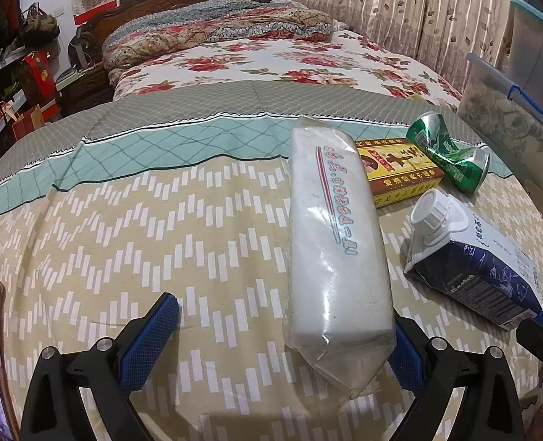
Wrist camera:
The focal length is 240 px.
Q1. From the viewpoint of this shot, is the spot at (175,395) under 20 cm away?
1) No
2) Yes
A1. 2) Yes

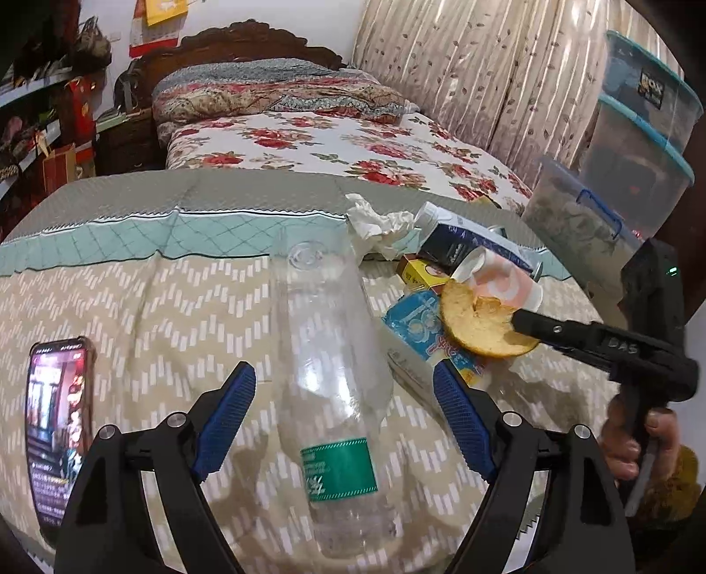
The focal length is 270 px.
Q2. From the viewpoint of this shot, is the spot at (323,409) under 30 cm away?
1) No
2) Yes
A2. 2) Yes

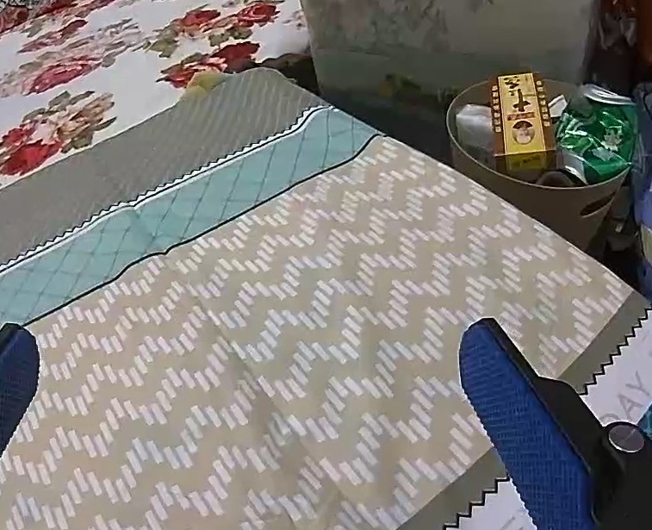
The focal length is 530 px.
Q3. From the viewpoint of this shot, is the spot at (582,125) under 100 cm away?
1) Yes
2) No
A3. 1) Yes

